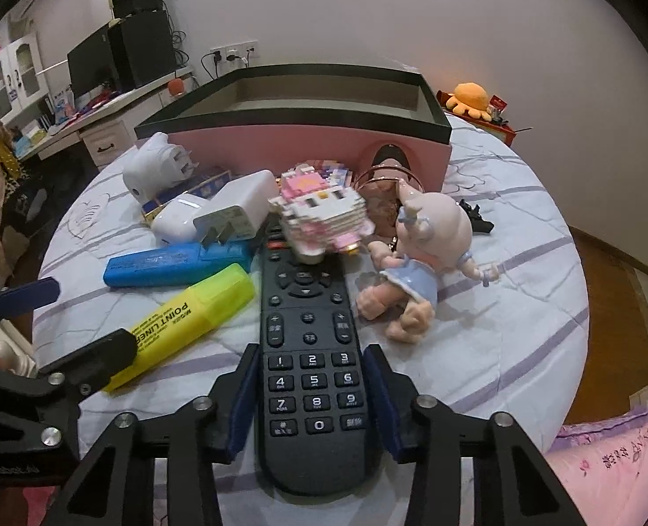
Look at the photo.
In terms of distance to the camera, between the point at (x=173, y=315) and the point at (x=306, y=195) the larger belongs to the point at (x=306, y=195).
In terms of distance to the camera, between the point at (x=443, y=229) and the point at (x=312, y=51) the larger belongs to the point at (x=312, y=51).
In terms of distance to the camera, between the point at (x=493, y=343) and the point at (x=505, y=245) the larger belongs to the point at (x=505, y=245).
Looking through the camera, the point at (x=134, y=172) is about seventeen centimetres away.
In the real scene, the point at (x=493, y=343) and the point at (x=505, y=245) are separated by eight centimetres, point to point.
